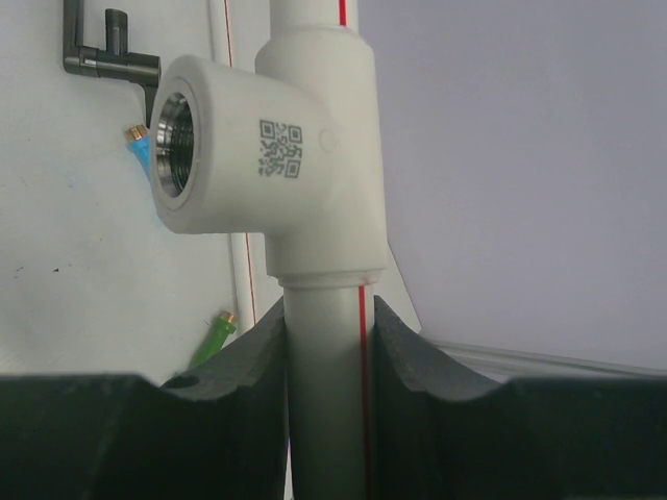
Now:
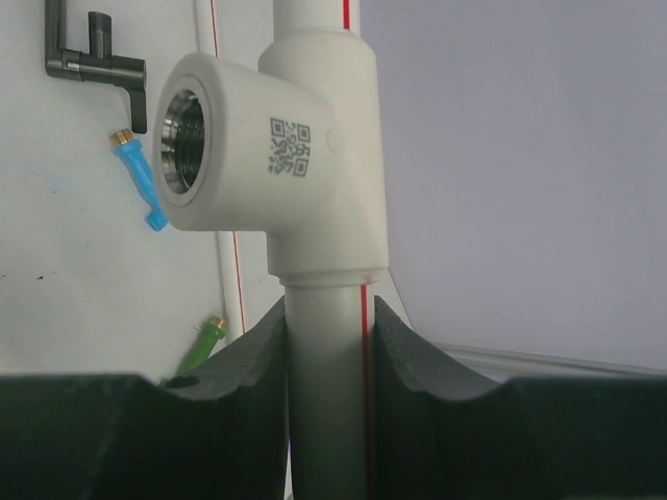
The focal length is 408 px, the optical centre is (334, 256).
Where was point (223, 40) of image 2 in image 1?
[236, 36]
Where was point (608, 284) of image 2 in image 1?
[619, 286]
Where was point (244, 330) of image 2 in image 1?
[253, 325]
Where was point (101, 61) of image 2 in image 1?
[117, 58]
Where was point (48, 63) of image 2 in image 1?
[66, 59]
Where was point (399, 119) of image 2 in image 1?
[411, 117]
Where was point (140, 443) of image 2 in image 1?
on the gripper
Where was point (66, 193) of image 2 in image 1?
[81, 187]
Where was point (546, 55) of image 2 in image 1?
[561, 55]
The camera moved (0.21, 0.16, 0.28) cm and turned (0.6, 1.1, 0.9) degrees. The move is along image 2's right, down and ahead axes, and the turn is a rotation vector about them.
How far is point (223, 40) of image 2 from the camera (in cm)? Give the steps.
In image 1: (236, 36)
Lens distortion: small
Corrected for the turn = (236, 36) rotated by (-0.6, -1.1, -0.9) degrees = (225, 42)
Parallax in x = 225 - 223 = 2 px, too small to triangulate
Depth by eye ≈ 54.2 cm
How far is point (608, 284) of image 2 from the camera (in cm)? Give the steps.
In image 1: (619, 286)
Lens distortion: small
Corrected for the turn = (619, 286) rotated by (-0.6, -1.1, -0.9) degrees = (608, 286)
Parallax in y = 286 - 284 = 2 px, too small to triangulate
Depth by eye ≈ 54.2 cm
